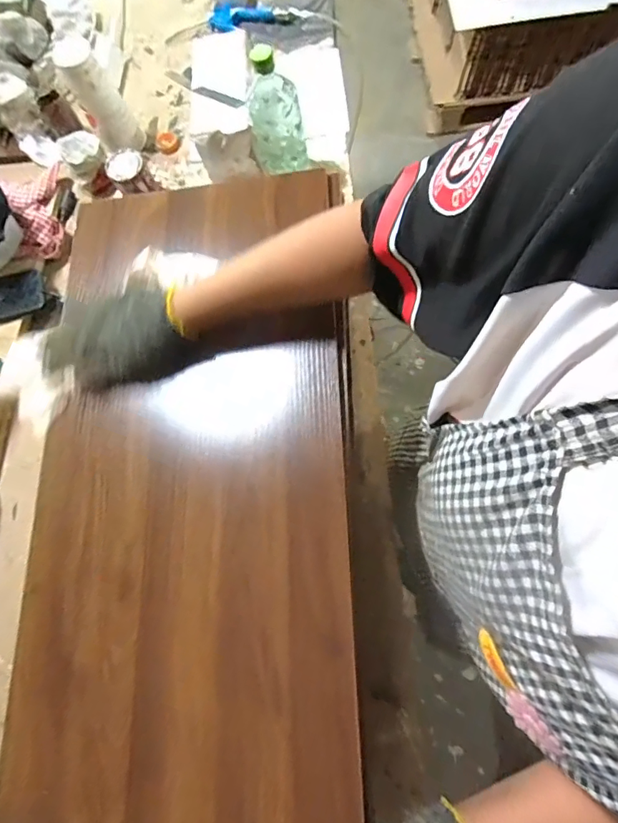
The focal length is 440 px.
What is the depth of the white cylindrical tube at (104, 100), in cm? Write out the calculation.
Edges: (67, 35), (140, 151)
True size ≈ 23.5 cm
Size in pixels = √((140 − 67)² + (151 − 35)²) = 137 px
Distance from the camera = focal length × true size ÷ size in pixels = 440 × 23.5 ÷ 137 = 75.5 cm
